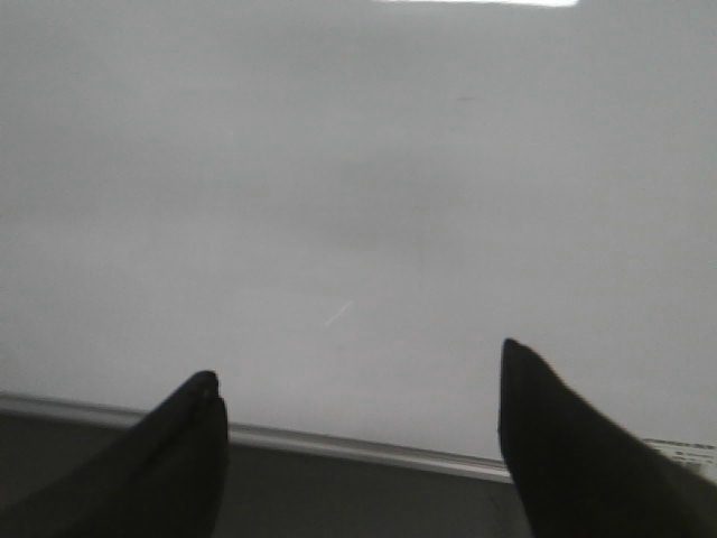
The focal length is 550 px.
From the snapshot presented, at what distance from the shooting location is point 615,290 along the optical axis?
0.331m

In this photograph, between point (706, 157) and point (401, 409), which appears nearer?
point (706, 157)

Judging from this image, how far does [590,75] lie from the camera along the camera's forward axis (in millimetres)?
285

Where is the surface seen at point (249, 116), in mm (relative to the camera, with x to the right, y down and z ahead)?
(-60, -79, 313)

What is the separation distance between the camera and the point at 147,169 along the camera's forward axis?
1.099 feet

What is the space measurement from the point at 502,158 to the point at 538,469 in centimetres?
23.4

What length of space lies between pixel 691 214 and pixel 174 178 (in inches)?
11.73

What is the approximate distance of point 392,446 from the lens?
408mm

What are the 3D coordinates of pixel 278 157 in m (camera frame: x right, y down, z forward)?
(-0.044, -0.057, 0.321)

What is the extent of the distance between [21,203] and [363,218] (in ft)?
0.724

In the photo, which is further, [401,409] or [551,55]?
[401,409]

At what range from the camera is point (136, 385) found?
16.12 inches

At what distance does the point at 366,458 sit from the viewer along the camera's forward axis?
1.335 ft

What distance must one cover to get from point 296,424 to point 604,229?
0.249 m

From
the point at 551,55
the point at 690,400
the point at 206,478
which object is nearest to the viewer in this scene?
the point at 206,478

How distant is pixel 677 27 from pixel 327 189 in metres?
0.196

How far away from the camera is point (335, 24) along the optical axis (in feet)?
0.946

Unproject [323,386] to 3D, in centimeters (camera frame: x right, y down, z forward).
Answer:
(-2.2, 9.1, 38.8)

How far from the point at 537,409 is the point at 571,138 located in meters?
0.237

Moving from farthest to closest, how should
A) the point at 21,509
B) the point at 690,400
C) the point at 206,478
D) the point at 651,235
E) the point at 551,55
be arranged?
the point at 690,400 → the point at 651,235 → the point at 551,55 → the point at 206,478 → the point at 21,509

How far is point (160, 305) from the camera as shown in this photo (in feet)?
1.232

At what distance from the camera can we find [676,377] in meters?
0.354

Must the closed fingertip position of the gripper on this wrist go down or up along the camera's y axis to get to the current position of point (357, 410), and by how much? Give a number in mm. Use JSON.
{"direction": "down", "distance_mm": 78}

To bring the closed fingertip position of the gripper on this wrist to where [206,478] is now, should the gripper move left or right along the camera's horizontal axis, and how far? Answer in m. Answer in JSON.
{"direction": "left", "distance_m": 0.030}

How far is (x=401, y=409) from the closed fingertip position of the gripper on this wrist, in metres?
0.285

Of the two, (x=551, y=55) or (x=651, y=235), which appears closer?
(x=551, y=55)

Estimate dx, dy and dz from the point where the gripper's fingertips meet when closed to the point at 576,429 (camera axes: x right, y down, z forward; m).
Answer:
(0.031, -0.005, -0.032)
